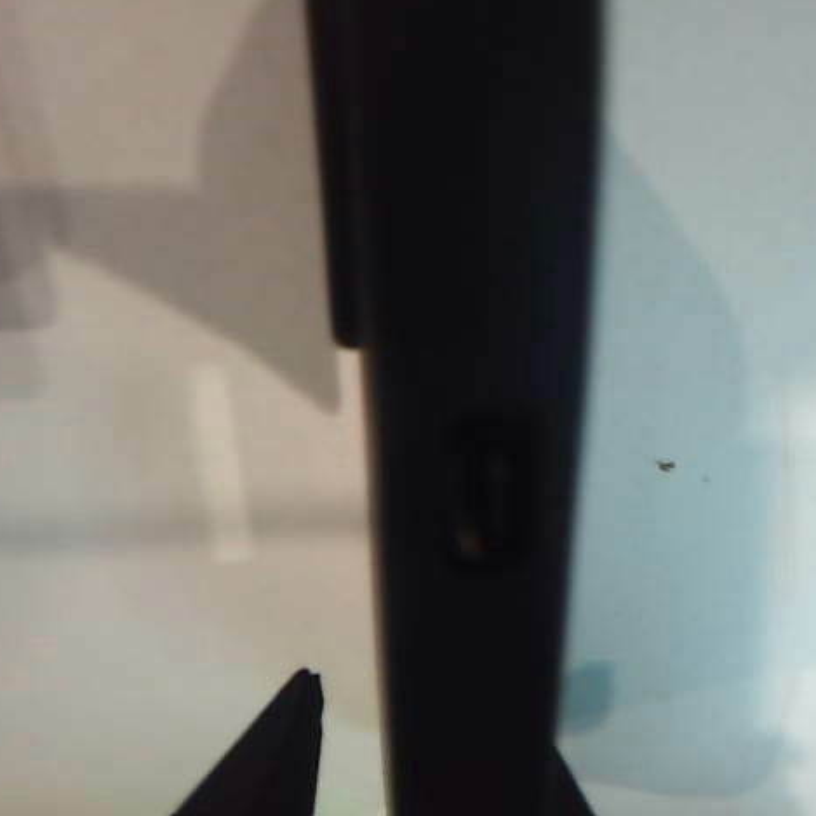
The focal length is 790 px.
Input: Along the gripper frame's vertical axis, how far is the phone at <458, 327> from where the gripper points?
(A) 1.1 in up
(B) 1.1 in down
Output: (A)
Input: If we only count the gripper's forward direction, how far is the phone at <458, 327> from the fingertips?
(A) 3.4 in
(B) 1.9 in
(C) 11.7 in
(D) 6.3 in
Output: (B)
